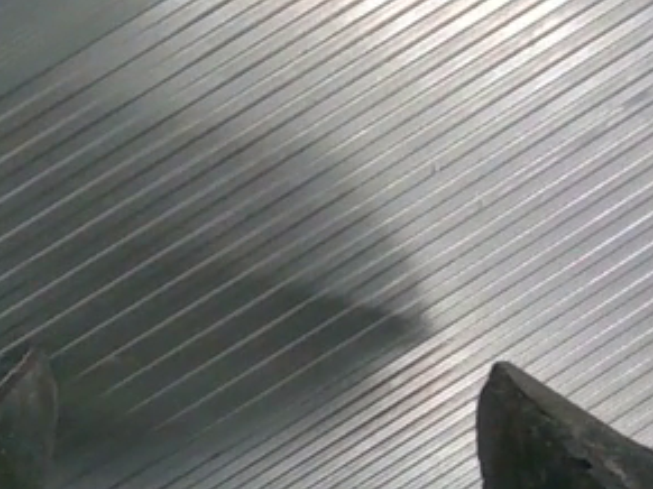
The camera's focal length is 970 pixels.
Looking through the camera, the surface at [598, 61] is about 6.2 inches away.
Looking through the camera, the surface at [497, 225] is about 6.3 inches away.
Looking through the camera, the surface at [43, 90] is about 5.3 inches away.
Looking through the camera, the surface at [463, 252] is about 6.3 inches away.
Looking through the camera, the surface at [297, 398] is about 6.3 inches away.
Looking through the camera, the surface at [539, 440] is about 4.4 inches away.
